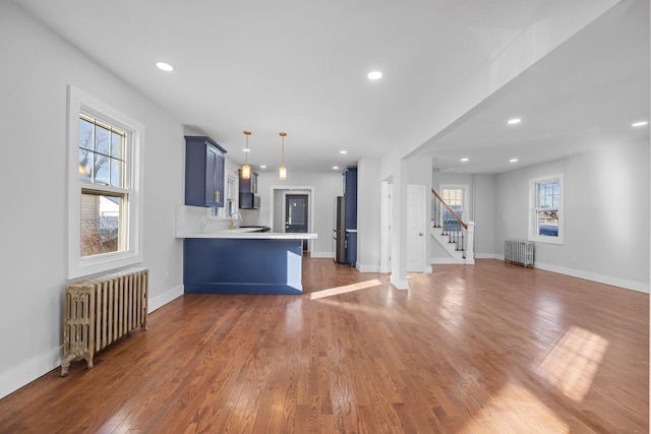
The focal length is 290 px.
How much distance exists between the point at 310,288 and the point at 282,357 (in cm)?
253

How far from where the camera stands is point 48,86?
7.30ft

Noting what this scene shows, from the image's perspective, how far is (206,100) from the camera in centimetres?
345

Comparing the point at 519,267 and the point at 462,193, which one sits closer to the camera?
the point at 519,267

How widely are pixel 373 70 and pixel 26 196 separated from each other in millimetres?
2936

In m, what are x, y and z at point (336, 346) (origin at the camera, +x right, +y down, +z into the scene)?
(0.10, 1.22, 2.74)

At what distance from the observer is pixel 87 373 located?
7.32 feet

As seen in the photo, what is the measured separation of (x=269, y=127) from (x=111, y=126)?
202cm

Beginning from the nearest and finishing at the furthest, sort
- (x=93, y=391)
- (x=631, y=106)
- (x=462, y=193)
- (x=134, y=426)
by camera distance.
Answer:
(x=134, y=426) < (x=93, y=391) < (x=631, y=106) < (x=462, y=193)

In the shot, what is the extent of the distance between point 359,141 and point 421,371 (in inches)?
153

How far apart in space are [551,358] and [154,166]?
4.71m

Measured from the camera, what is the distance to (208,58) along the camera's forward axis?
8.36 feet

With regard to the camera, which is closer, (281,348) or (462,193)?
(281,348)

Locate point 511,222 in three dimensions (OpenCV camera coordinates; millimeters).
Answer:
(5337, 146, 8352)

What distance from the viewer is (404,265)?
5109 mm

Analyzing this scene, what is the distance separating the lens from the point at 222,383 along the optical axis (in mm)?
2094

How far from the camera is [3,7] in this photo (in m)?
1.89

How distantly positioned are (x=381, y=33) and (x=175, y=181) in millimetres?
3442

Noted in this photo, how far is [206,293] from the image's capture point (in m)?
4.61

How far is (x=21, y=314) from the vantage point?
2049mm

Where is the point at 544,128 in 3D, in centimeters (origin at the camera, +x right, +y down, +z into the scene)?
(342, -138, 454)

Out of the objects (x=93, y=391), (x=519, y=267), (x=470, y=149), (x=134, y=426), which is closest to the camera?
(x=134, y=426)
